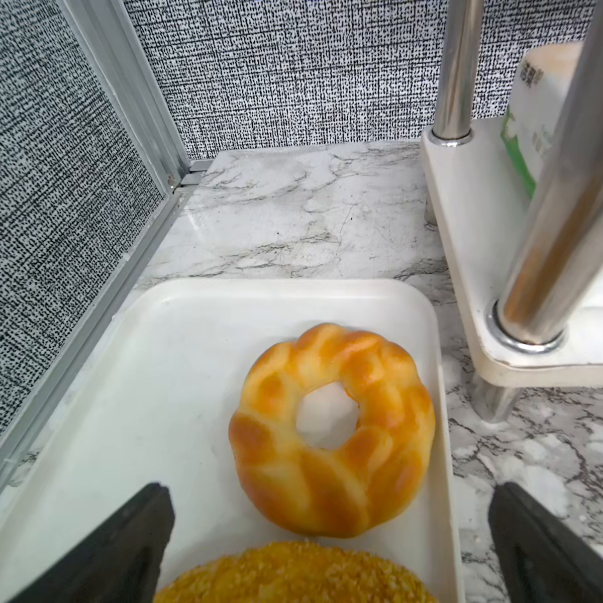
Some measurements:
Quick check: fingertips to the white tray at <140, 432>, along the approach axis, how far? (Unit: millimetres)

84

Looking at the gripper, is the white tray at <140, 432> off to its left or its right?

left

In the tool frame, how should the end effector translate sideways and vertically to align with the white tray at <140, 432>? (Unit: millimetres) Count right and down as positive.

[-108, +64]

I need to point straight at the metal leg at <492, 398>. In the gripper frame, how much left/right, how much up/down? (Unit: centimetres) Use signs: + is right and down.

[+8.3, +2.4]

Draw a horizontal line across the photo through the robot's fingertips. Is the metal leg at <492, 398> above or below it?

above

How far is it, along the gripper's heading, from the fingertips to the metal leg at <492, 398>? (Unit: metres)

0.066

